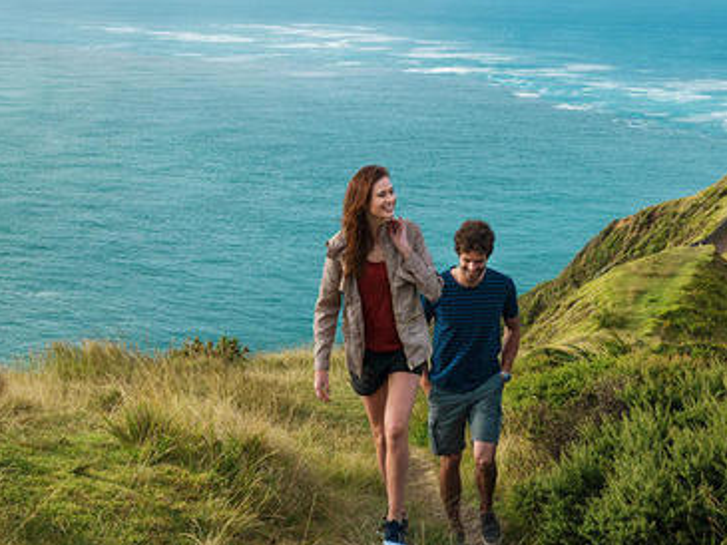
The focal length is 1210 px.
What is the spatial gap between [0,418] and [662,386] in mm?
4364

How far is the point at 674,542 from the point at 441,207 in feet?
211

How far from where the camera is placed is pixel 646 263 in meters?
28.8

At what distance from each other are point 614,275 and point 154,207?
152 ft

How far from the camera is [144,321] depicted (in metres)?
52.2

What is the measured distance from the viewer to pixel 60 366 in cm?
1197

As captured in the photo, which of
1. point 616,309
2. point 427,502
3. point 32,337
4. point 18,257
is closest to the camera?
point 427,502

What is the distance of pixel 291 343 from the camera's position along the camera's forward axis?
50261 millimetres

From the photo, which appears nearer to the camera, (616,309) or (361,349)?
(361,349)

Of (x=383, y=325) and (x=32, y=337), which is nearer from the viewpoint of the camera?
(x=383, y=325)

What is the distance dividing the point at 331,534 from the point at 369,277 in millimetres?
1567

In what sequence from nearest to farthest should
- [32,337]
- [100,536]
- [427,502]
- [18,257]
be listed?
1. [100,536]
2. [427,502]
3. [32,337]
4. [18,257]

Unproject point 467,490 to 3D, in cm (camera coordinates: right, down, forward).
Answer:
(71, 148, 821)

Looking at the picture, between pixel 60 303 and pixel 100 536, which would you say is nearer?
pixel 100 536

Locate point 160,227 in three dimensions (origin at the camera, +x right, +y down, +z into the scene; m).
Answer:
(-10.94, -2.45, 66.63)

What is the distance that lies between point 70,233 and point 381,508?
194ft

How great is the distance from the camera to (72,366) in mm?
11938

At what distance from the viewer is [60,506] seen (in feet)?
21.3

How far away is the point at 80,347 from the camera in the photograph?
505 inches

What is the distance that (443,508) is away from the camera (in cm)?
781

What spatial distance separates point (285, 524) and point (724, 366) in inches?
132

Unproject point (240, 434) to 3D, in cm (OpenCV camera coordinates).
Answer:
(-74, 99, 748)

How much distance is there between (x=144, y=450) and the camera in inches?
288
